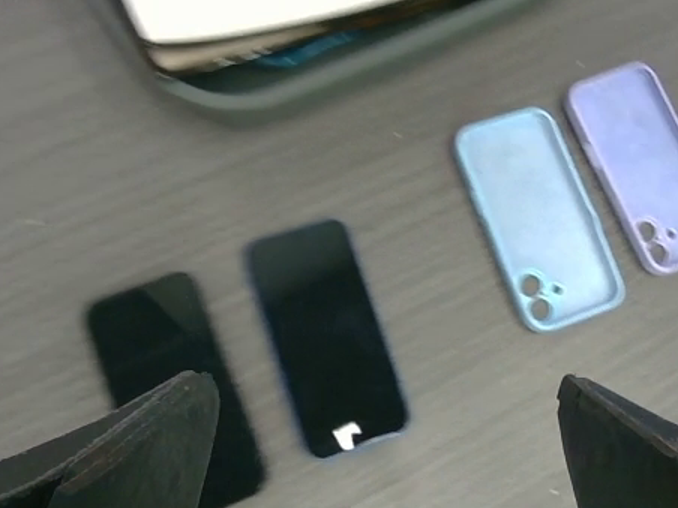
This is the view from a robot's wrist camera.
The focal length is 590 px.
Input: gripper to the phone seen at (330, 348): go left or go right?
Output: left
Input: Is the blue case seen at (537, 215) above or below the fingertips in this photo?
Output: above
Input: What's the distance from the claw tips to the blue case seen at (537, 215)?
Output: 29.4 cm
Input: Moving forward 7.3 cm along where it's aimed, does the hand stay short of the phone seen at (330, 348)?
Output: yep
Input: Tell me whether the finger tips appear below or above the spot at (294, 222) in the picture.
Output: below
